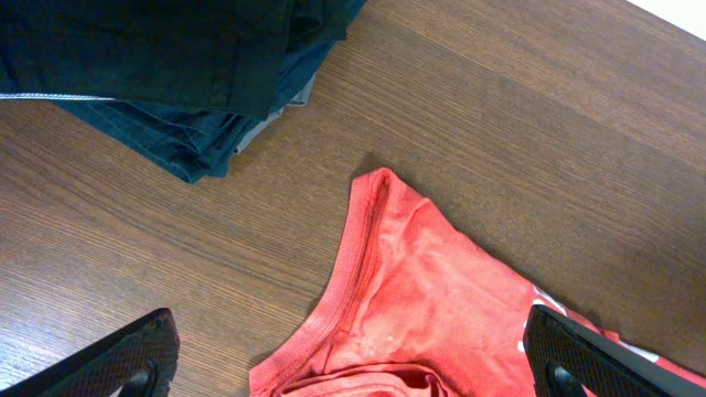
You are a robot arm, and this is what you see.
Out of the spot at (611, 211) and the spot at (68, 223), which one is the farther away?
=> The spot at (611, 211).
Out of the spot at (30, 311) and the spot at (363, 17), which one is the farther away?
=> The spot at (363, 17).
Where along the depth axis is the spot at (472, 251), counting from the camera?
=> 0.307 meters.
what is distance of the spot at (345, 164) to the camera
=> 0.318 meters.
